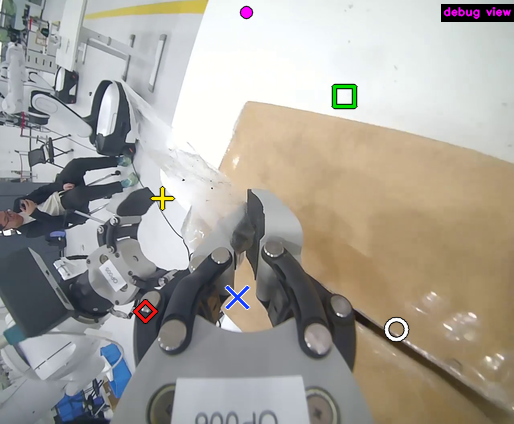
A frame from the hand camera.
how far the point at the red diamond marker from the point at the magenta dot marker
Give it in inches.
20.7 inches.
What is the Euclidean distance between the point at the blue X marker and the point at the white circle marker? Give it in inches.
5.8 inches.
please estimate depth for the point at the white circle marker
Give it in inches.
4.6 inches.
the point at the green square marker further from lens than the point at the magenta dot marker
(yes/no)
No.
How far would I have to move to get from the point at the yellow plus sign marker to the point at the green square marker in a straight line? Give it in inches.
67.5 inches.
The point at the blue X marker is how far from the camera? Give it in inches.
8.4 inches.
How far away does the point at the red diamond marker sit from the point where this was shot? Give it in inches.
2.6 inches.
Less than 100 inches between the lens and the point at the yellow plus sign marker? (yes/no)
Yes.
